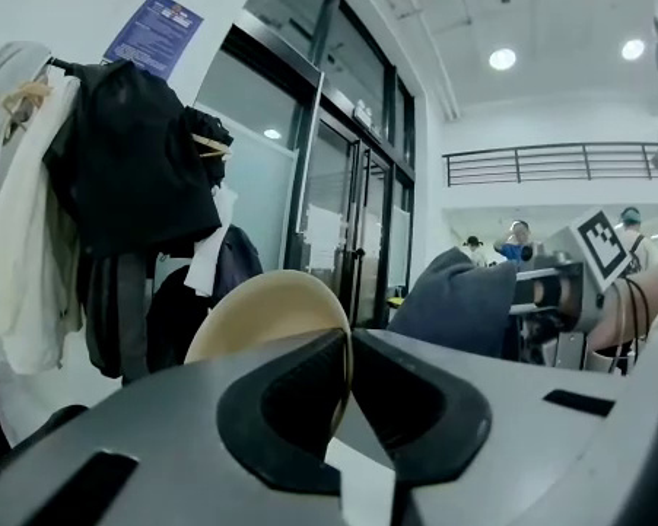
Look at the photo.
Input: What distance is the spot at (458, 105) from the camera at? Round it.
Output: Somewhere near 12 ft.
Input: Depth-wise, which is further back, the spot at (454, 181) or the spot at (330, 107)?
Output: Farther: the spot at (454, 181)
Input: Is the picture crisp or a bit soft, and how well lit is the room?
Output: The room is brightly lit, but the picture looks a bit soft and smeared.
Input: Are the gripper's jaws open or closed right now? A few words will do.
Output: Closed on a thin rim
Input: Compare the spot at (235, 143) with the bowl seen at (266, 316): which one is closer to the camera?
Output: The bowl seen at (266, 316) is the nearer one.
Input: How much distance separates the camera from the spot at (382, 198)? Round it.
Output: It's about 9 ft away.
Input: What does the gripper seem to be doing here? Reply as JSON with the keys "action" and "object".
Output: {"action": "holding", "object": "round cream-coloured dish"}
